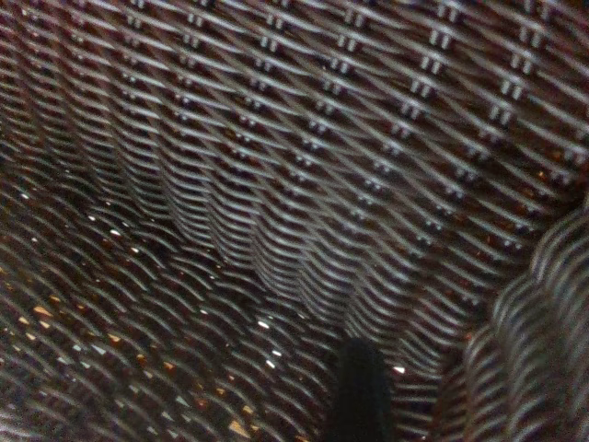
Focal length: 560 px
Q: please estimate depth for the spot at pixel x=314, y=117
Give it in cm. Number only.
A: 15.8
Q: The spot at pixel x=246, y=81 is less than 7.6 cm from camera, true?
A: no
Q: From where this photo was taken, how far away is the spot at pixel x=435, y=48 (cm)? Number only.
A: 13.7
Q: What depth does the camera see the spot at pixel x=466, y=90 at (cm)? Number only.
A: 13.8
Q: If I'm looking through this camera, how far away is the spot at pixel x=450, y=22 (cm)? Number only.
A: 13.3
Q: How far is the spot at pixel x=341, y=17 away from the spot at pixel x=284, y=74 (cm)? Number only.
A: 2.2
